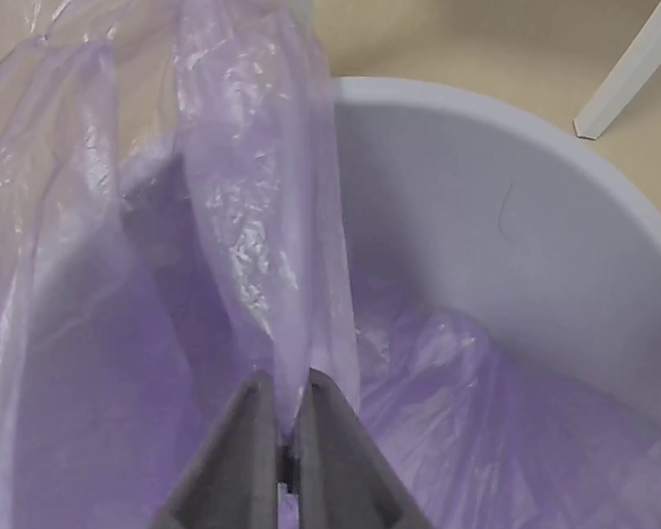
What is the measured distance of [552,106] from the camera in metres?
0.441

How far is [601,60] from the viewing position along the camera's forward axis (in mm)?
473

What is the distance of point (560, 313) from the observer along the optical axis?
179 millimetres

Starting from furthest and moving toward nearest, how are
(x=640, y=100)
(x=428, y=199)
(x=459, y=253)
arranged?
(x=640, y=100)
(x=459, y=253)
(x=428, y=199)

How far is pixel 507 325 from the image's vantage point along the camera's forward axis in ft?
0.712

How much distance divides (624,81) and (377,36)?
28.4cm

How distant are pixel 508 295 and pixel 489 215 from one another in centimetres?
5.1

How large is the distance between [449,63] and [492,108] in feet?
1.233

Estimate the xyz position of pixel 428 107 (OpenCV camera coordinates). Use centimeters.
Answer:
(3.4, -5.2, 13.4)

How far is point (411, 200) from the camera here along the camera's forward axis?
17.8 cm

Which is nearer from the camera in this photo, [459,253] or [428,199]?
[428,199]

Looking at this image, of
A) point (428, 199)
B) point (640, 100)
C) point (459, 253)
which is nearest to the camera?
point (428, 199)

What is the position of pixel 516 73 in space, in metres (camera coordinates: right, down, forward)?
(0.232, -0.219, 0.453)

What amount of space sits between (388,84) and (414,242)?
0.296 feet

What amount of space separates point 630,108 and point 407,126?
0.490m

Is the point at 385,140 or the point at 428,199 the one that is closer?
the point at 385,140

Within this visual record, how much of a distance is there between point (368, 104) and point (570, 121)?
0.415 metres

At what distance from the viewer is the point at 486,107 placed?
0.432ft

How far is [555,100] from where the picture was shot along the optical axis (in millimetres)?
444

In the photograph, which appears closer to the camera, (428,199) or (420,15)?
(428,199)

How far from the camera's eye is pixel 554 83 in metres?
0.453

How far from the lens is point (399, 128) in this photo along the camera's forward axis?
0.144 metres

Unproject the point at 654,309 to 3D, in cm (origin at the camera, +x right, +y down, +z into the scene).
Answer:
(11.5, 2.2, 13.3)
